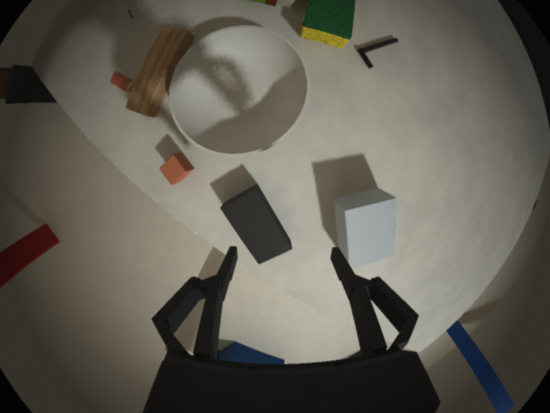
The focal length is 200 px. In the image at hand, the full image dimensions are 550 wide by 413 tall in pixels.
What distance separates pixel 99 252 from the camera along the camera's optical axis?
1.023 meters

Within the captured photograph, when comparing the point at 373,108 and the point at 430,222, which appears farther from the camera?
the point at 430,222

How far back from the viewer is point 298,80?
177mm

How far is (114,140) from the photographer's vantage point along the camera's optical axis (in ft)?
0.709

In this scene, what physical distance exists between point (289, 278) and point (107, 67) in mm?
448

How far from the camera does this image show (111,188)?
87.5cm

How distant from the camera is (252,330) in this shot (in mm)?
1224

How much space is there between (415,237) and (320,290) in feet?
0.608

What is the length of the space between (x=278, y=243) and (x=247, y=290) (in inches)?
38.31

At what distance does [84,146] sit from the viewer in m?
0.783

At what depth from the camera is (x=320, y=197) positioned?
24.9 cm

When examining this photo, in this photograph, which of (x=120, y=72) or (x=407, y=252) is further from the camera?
(x=407, y=252)

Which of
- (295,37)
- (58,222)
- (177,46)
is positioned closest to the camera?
(177,46)

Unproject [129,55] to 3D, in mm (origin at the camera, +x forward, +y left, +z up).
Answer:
(174, 215, 222)

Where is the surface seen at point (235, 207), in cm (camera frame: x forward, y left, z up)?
(22.5, 4.6, -0.1)

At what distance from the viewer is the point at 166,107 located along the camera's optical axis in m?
0.207

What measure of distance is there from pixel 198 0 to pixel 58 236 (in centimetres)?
210.3

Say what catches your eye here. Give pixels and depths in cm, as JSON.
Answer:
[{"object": "box", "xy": [366, 226], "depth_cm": 21.3}, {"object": "sponge", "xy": [328, 21], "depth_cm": 14.7}, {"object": "hex key", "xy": [374, 47], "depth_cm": 17.6}, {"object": "cube", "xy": [176, 168], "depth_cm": 20.7}, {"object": "plug", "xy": [122, 82], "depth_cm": 18.1}, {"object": "block", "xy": [257, 224], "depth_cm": 23.3}]
